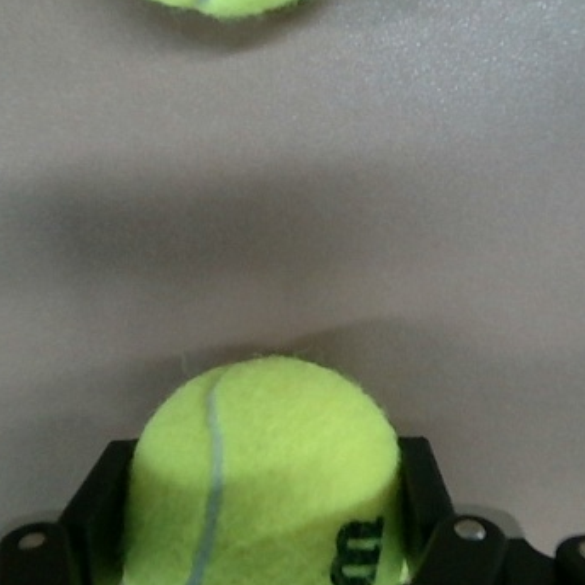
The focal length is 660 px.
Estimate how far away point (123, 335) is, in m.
0.172
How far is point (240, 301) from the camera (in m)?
0.170
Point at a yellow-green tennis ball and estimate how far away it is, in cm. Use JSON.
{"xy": [264, 521], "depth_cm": 11.5}
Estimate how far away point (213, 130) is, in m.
0.164
